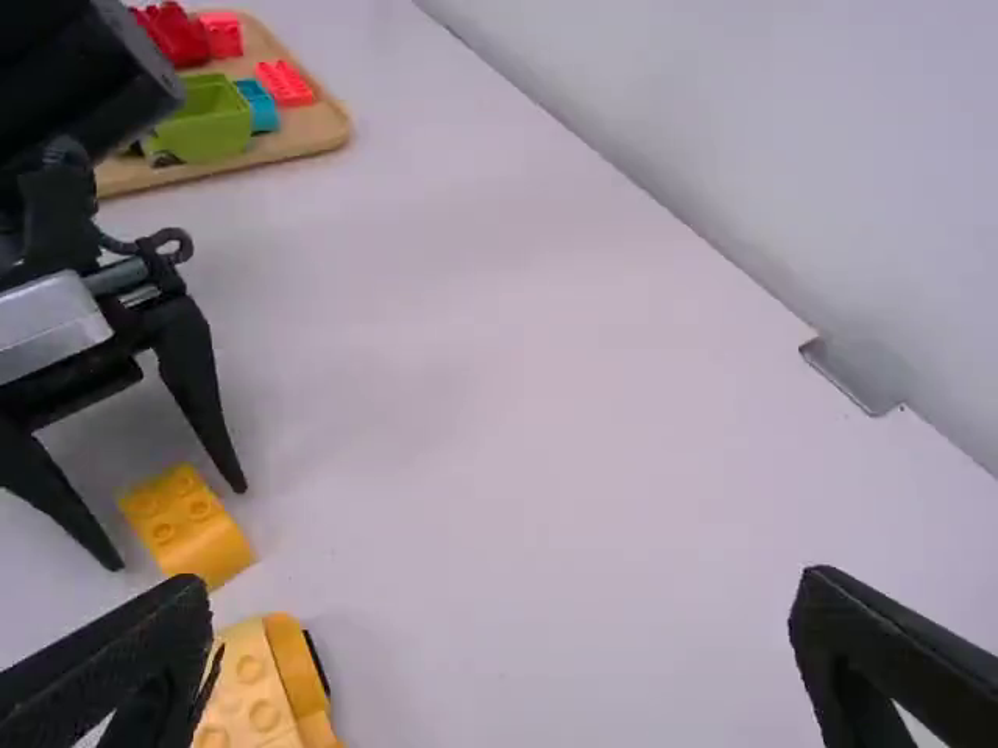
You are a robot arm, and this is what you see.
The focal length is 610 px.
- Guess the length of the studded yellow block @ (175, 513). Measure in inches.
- 2.2in
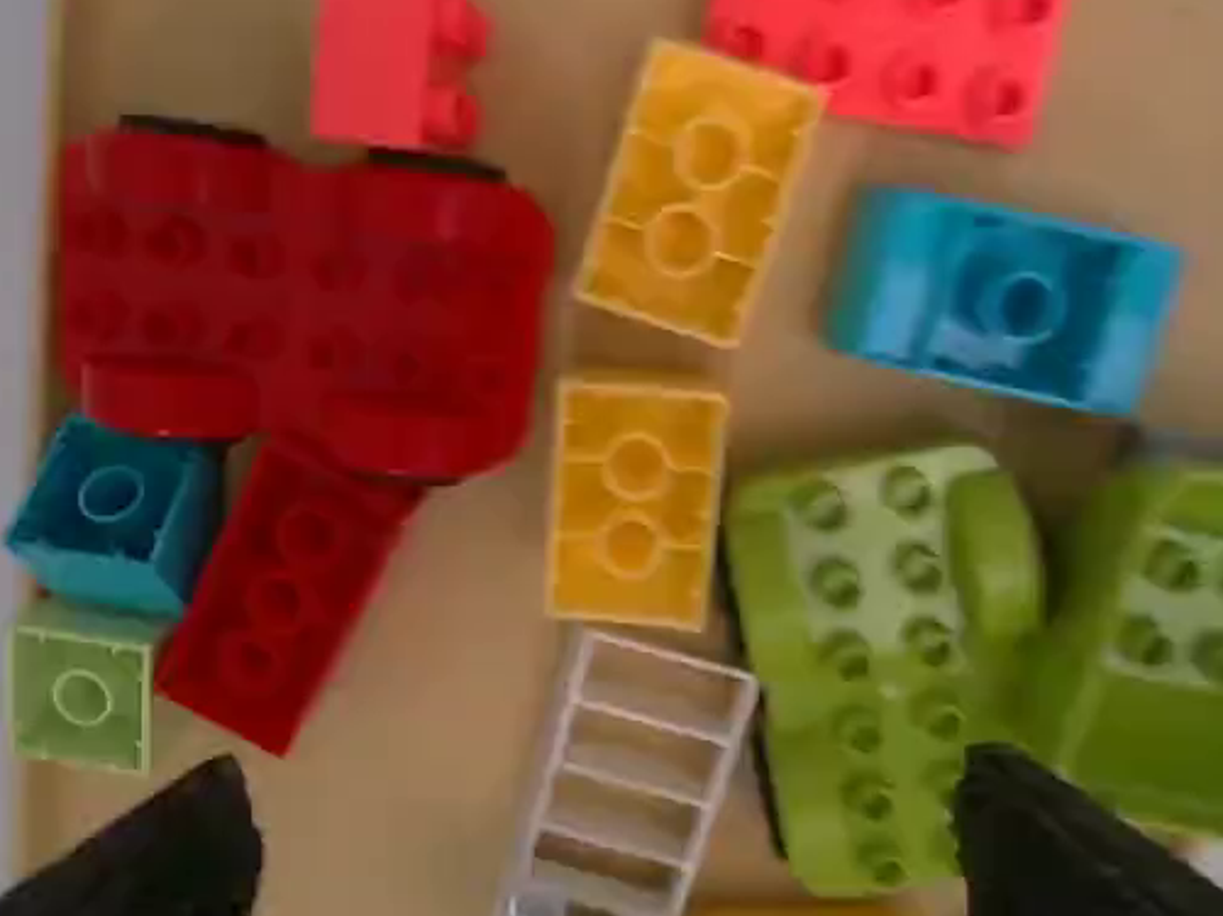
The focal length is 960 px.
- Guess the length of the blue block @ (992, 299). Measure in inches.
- 2.3in
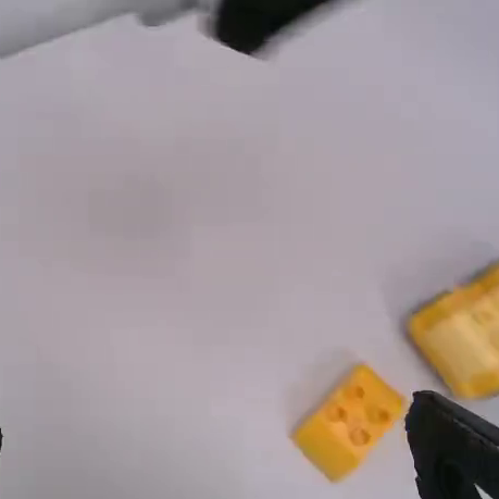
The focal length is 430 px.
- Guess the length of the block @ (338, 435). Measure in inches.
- 2.3in
